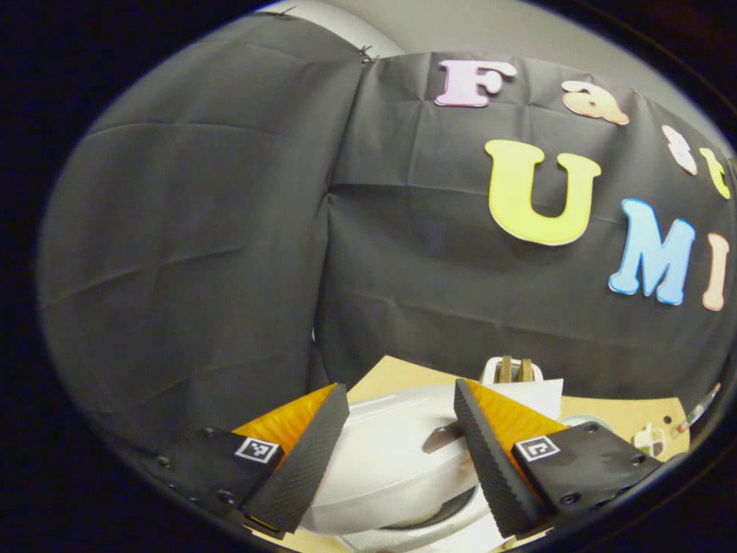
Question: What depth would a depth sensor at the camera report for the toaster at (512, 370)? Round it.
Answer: ~40 cm

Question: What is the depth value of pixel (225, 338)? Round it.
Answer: ~68 cm

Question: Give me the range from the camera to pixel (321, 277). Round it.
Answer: ~97 cm

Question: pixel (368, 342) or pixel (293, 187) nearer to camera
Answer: pixel (293, 187)

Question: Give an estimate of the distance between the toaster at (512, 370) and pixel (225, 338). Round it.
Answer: ~80 cm

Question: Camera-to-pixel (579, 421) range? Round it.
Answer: ~34 cm

